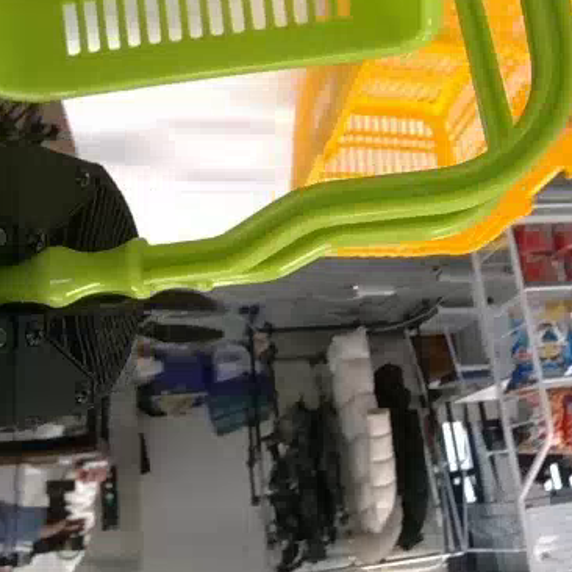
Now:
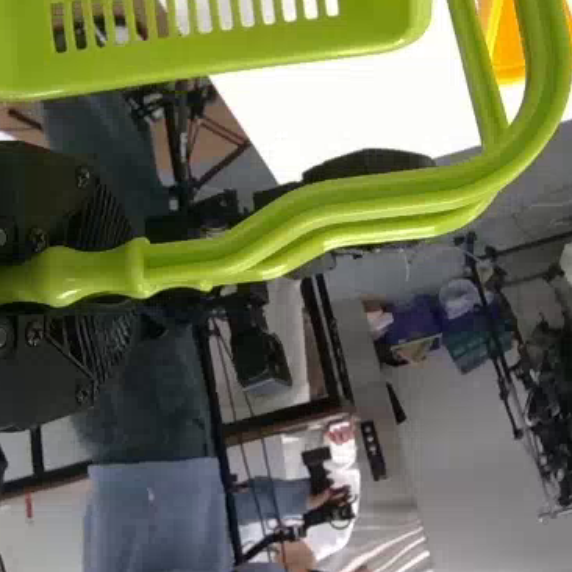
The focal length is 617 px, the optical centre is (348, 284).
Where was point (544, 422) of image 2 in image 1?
[281, 493]
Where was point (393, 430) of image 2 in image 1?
[135, 480]
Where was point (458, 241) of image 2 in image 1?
[243, 310]
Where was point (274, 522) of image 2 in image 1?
[2, 546]
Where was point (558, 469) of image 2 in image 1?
[284, 539]
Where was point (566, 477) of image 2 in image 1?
[289, 547]
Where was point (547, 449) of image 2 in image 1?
[279, 518]
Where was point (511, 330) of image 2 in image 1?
[271, 403]
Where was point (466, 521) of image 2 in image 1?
out of view
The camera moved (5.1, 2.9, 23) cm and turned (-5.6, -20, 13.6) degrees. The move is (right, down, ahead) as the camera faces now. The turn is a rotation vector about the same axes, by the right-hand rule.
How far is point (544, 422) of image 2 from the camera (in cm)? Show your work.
Match in image 1: (281, 493)
Lens distortion: small
With the camera's turn undone = (281, 493) rotated by (5.6, 20, -13.6) degrees = (542, 418)
Disparity in y = 418 - 422 = -4 px, too small to triangulate
Depth by eye ≈ 314.7 cm
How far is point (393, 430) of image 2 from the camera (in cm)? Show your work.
Match in image 1: (135, 480)
Lens distortion: small
With the camera's turn undone = (135, 480) rotated by (5.6, 20, -13.6) degrees = (400, 425)
Disparity in x = 400 - 393 = 7 px, too small to triangulate
Depth by eye ≈ 386.5 cm
